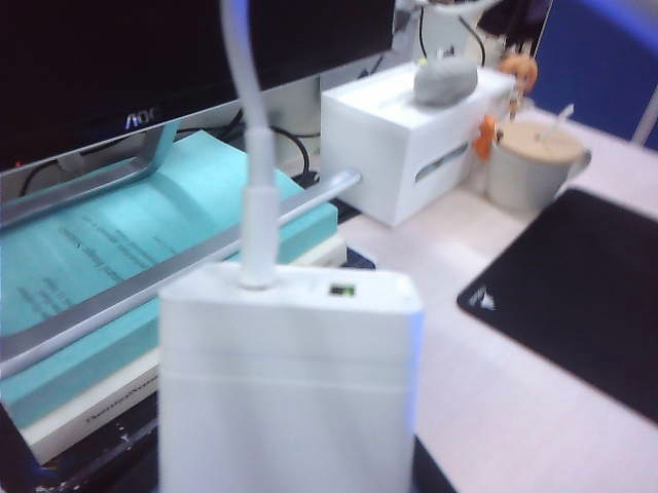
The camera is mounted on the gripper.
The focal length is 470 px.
Question: how far is point (488,441) from point (334,381) in real life
Give it in meters.
Answer: 0.305 m.

Question: Seen from the camera, which is farther off, point (334,381) or point (396,212)?
Answer: Point (396,212).

Question: What's the distance from my viewpoint to point (73,113), in meters?
Answer: 0.253 m.

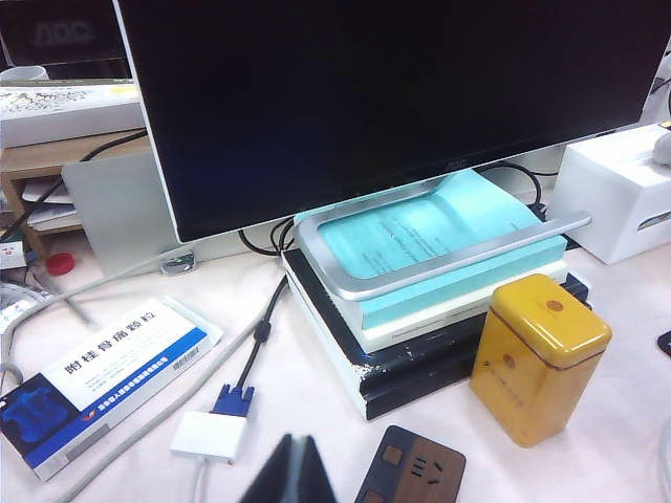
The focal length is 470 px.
Question: how far is point (139,466) from point (242,275) in real life
Give it in meters.
Answer: 0.261 m.

Question: Seen from the camera, which is farther off, point (139,466) or point (242,275)?
Answer: Point (242,275).

Question: What's the distance from my viewpoint to point (108,61), in meters?
Answer: 0.699 m.

